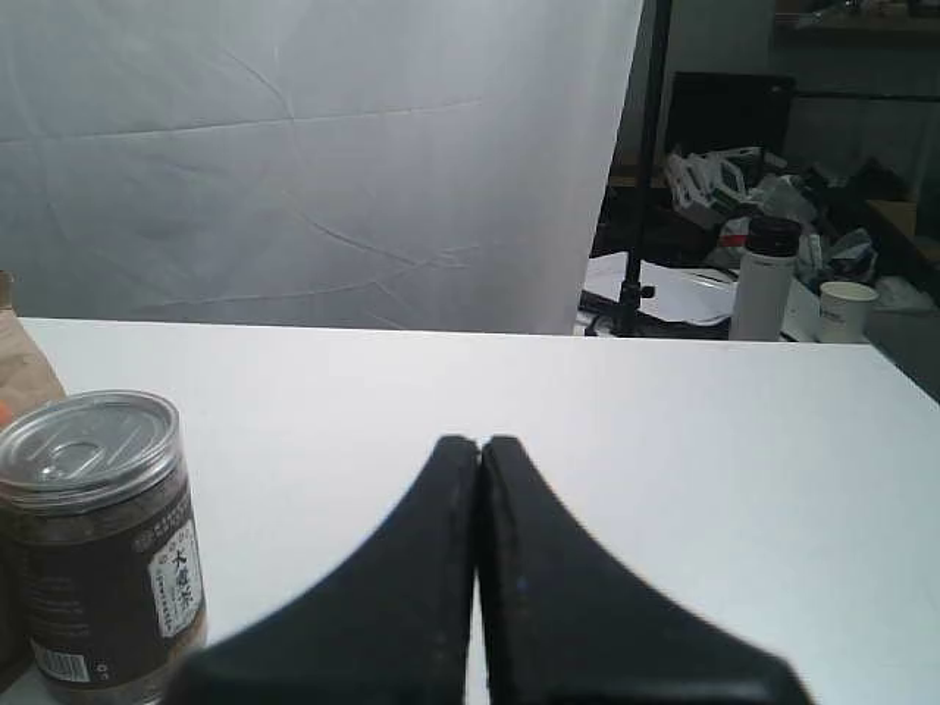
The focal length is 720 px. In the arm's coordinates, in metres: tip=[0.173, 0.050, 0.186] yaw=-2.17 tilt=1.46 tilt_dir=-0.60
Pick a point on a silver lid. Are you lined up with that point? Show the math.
Silver lid: pixel (91, 445)
Spot straight below the gripper: below the picture
Error right in the picture ≈ -0.151 m
Error up in the picture ≈ 0.151 m
Picture right, in the arm's axes = (cos(yaw), sin(yaw)) = (cos(-2.17), sin(-2.17)) = (-0.564, -0.826)
Picture up, in the arm's axes = (-sin(yaw), cos(yaw)) = (0.826, -0.564)
Move = error right · picture right + error up · picture up = -0.151 · (-0.564, -0.826) + 0.151 · (0.826, -0.564) = (0.210, 0.040) m
New position = tip + move = (0.173, 0.050) + (0.210, 0.040) = (0.383, 0.090) m
Length of the move = √(0.210² + 0.040²) = 0.214 m
Lined up (within 0.02 m)? 0.214 ≥ 0.02, so no
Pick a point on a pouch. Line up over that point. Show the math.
Pouch: pixel (22, 375)
Spot straight below the gripper: below the picture
Error right in the picture ≈ -0.208 m
Error up in the picture ≈ 0.205 m
Picture right, in the arm's axes = (cos(yaw), sin(yaw)) = (cos(-2.17), sin(-2.17)) = (-0.564, -0.826)
Picture up, in the arm's axes = (-sin(yaw), cos(yaw)) = (0.826, -0.564)
Move = error right · picture right + error up · picture up = -0.208 · (-0.564, -0.826) + 0.205 · (0.826, -0.564) = (0.287, 0.056) m
New position = tip + move = (0.173, 0.050) + (0.287, 0.056) = (0.460, 0.106) m
Length of the move = √(0.287² + 0.056²) = 0.292 m
Lined up before the move (within 0.02 m)? 0.292 ≥ 0.02, so no
